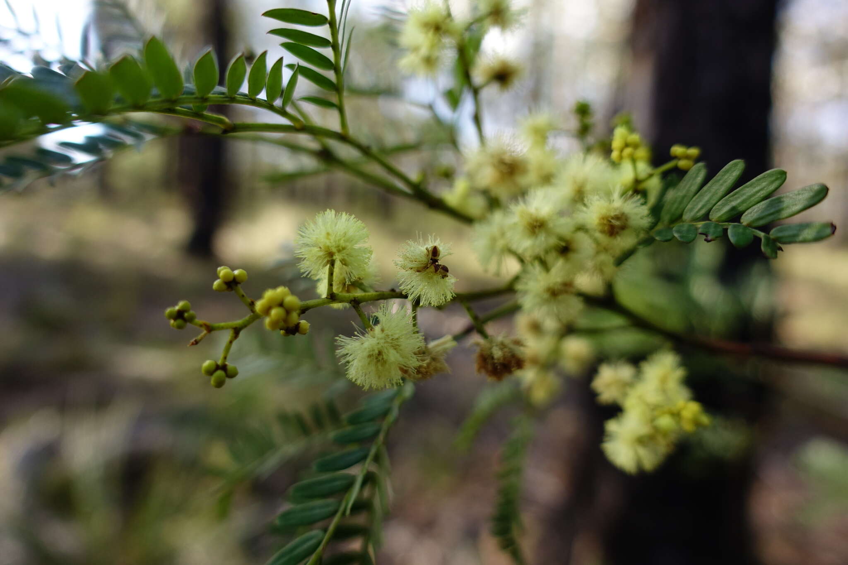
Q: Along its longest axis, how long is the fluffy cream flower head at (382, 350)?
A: 1.0 centimeters
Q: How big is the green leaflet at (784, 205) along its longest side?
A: 1.0 centimeters
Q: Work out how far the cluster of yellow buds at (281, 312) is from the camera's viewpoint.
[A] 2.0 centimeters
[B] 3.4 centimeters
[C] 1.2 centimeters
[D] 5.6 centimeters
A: D
